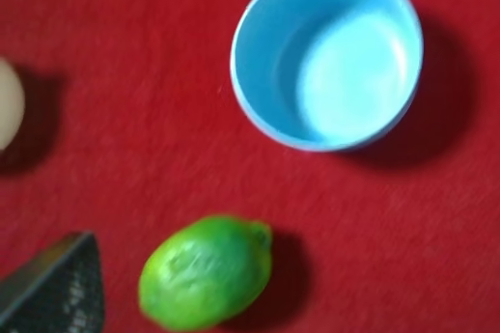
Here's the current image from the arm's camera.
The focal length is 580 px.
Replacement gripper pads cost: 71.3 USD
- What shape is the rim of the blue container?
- round
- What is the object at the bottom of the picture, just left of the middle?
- a green lime
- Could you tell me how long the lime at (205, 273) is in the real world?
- 3.4 inches
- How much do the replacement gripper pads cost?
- The replacement gripper pads cost 71.3 USD.
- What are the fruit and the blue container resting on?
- a red cloth-like surface
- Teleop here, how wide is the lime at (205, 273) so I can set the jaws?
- 2.3 inches
